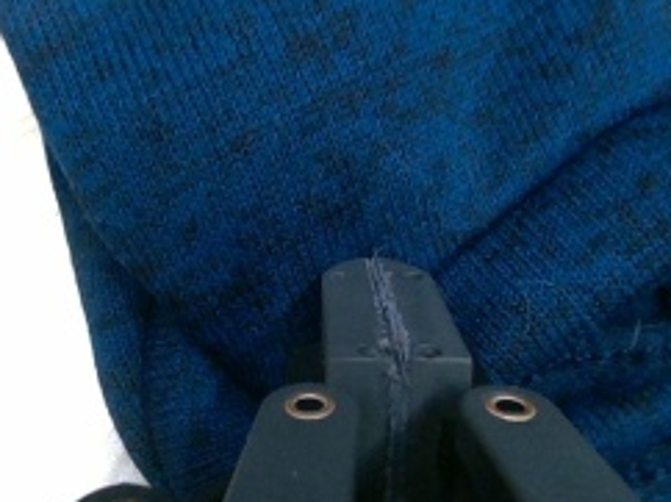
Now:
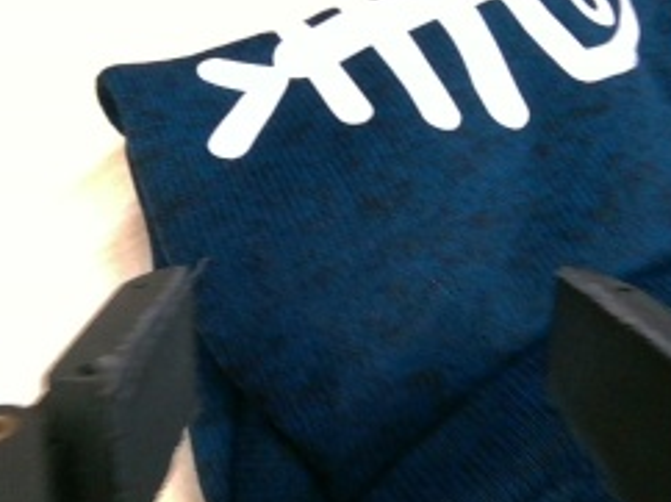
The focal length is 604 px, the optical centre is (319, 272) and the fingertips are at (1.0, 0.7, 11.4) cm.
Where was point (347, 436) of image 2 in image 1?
[288, 342]
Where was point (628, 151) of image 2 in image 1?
out of view
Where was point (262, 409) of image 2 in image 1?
[178, 317]
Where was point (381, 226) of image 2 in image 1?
[317, 72]
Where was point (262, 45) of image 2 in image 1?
out of view
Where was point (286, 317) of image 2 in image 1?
[199, 199]
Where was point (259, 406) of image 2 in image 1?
[175, 314]
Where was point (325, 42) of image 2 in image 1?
out of view
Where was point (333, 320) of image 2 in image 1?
[260, 201]
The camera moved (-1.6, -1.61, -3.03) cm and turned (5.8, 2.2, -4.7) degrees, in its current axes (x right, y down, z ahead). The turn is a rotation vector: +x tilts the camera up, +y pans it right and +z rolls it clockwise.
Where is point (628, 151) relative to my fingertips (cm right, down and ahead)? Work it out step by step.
Same point in image 1: out of view, so can't triangulate
Depth by eye ~ 14.9 cm
Right of the camera = (x - centre x) * depth / focal length = (628 - 319) * 14.9 / 604 = 7.6 cm
Down from the camera = (y - centre y) * depth / focal length = (151 - 272) * 14.9 / 604 = -3.0 cm
Offset = (right, down, depth) - fingertips = (7.6, -3.0, 14.9) - (1.0, 0.7, 11.4) = (6.6, -3.7, 3.5) cm
If I closed now, would that point be between the fingertips? no
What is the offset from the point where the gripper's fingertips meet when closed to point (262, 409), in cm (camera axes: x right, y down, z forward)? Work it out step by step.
Same point in image 1: (178, 317)
Lens distortion: small
Without the rotation = (178, 317) rotated by (-5.8, -2.2, 4.7) degrees = (146, 367)
Shift in x = 146 - 262 = -116 px
Pixels from centre = 146 - 319 = -173 px
Depth = (focal length * move right - pixels from centre * move ahead) / shift = (604 * (-1.6) - (-173) * (-3.03)) / (-116) = (-966.4 - 524.19) / (-116) = -1490.59 / (-116) = 12.8 cm
Right of the camera = (x - centre x) * depth / focal length = (262 - 319) * 12.8 / 604 = -1.2 cm
Down from the camera = (y - centre y) * depth / focal length = (409 - 272) * 12.8 / 604 = 2.9 cm
Offset = (right, down, depth) - fingertips = (-1.2, 2.9, 12.8) - (1.0, 0.7, 11.4) = (-2.2, 2.2, 1.4) cm
If I closed now, would that point be between the fingertips? no
